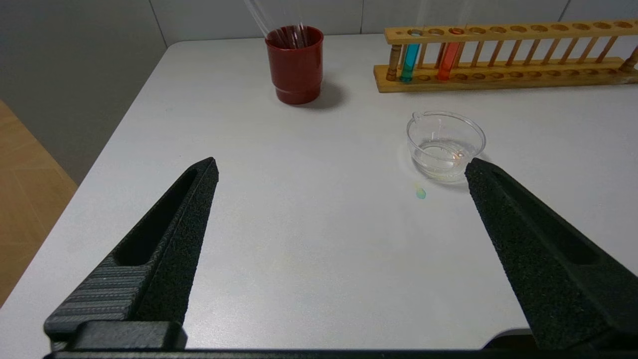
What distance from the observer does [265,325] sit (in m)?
0.271

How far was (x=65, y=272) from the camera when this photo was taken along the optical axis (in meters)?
0.309

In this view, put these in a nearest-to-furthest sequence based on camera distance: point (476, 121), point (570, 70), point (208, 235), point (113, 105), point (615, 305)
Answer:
point (615, 305), point (208, 235), point (476, 121), point (570, 70), point (113, 105)

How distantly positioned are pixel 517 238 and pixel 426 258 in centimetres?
23.2

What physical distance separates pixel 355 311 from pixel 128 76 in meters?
0.720

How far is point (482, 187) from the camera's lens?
0.113 m

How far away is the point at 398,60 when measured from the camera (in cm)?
48.2

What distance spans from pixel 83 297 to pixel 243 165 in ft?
1.113

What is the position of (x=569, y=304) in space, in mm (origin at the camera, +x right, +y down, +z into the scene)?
(57, 28, 71)

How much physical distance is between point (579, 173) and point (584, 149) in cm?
5.0

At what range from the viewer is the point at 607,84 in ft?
1.639

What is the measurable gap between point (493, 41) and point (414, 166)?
38.4 cm

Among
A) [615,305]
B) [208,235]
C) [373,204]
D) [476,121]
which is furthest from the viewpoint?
[476,121]

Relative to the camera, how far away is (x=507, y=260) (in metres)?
0.096

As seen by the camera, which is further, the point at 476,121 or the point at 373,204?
the point at 476,121

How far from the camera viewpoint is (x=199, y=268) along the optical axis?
30.8 centimetres

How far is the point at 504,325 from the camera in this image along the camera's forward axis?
26.6cm

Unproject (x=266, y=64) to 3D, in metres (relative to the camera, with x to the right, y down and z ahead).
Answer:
(-0.088, -0.202, 0.573)

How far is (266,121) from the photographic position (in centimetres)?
45.9

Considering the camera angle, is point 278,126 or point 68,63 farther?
point 68,63

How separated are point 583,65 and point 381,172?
0.412 metres

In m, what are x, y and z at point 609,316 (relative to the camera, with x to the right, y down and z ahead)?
(0.058, 0.027, 0.063)

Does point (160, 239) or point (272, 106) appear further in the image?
point (272, 106)
